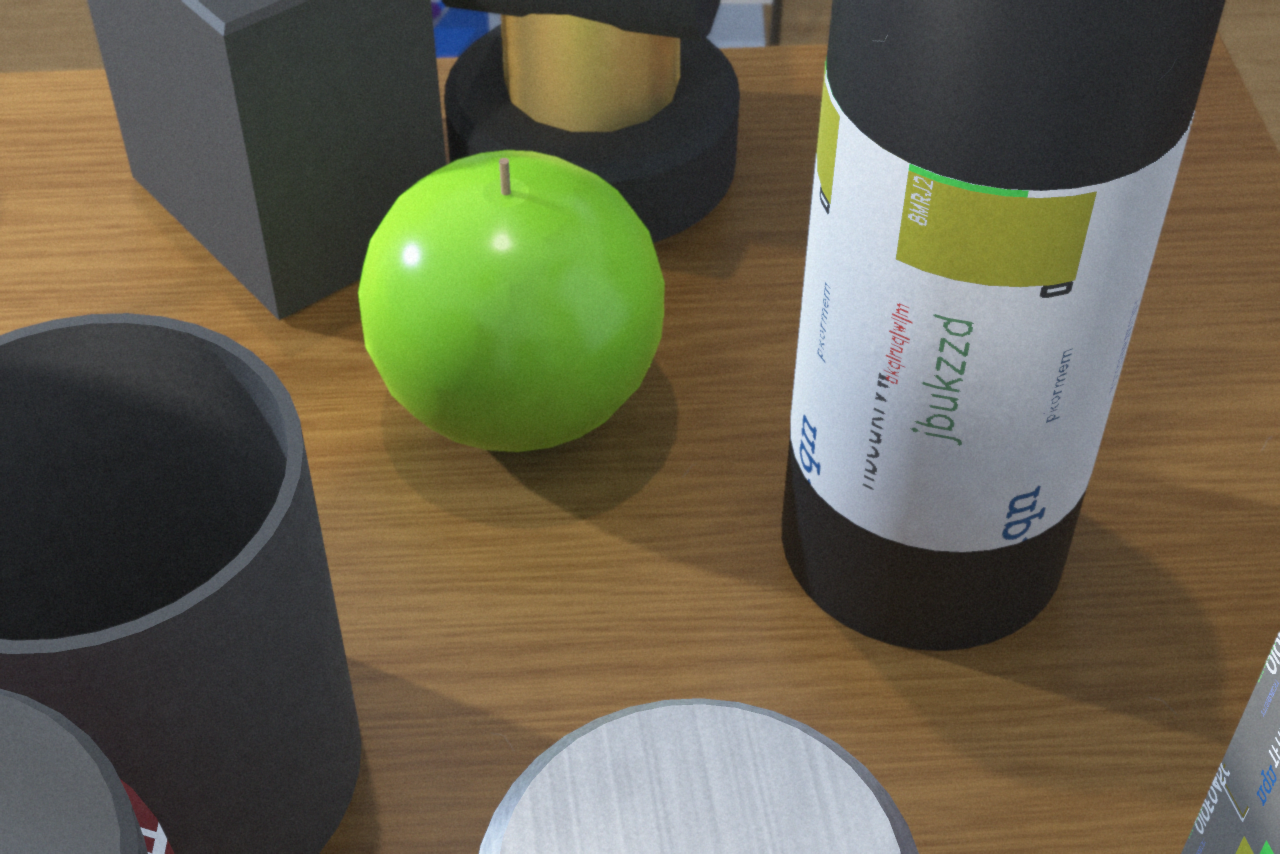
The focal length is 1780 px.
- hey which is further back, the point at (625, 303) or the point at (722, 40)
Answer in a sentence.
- In this photo, of the point at (625, 303) and the point at (722, 40), the more distant one is the point at (722, 40).
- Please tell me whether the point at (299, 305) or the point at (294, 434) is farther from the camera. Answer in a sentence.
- When the point at (299, 305) and the point at (294, 434) are compared by camera distance, the farther is the point at (299, 305).
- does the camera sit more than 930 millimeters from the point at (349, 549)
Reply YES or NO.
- NO
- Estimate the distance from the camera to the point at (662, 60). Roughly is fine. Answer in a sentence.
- The distance from the camera to the point at (662, 60) is 537 millimeters.
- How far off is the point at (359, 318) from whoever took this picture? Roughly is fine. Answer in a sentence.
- Relative to the camera, the point at (359, 318) sits at a depth of 536 millimeters.
